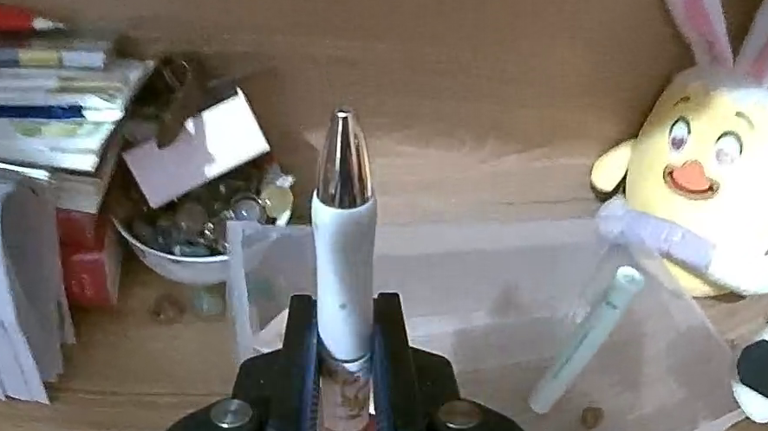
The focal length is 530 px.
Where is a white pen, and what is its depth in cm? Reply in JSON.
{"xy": [345, 205], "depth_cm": 8.6}
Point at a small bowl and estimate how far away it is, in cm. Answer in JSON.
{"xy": [191, 272], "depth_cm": 27.4}
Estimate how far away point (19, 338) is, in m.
0.193
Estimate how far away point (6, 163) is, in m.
0.177
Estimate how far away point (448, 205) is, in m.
0.429
